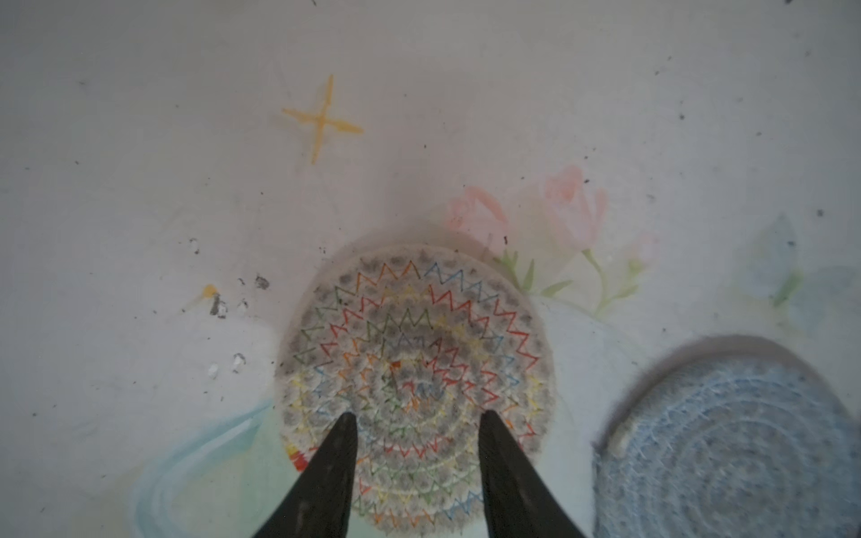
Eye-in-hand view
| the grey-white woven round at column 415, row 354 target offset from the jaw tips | 0.0 cm left; 0.6 cm up; 2.6 cm forward. |
